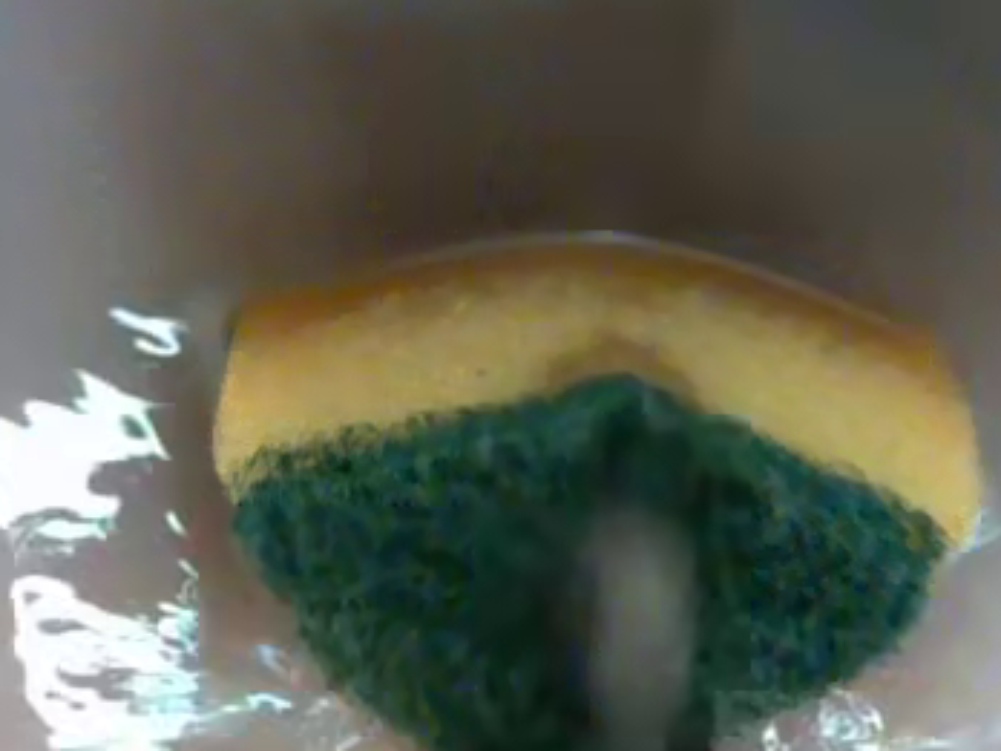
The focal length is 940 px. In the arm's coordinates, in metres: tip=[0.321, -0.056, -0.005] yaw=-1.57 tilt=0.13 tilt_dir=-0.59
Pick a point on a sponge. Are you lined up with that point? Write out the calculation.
Sponge: at (596, 481)
Where the gripper would land: (562, 705)
Error right in the image ≈ 0.001 m
Error up in the image ≈ 0.033 m
Image right, in the arm's axes = (cos(yaw), sin(yaw)) = (cos(-1.57), sin(-1.57)) = (0.001, -1.000)
Image up, in the arm's axes = (-sin(yaw), cos(yaw)) = (1.000, 0.001)
Move = error right · image right + error up · image up = 0.001 · (0.001, -1.000) + 0.033 · (1.000, 0.001) = (0.033, -0.001) m
New position = tip + move = (0.321, -0.056) + (0.033, -0.001) = (0.354, -0.057) m
Distance to move = √(0.033² + (-0.001)²) = 0.033 m
Lined up (within 0.02 m)? 0.033 ≥ 0.02, so no
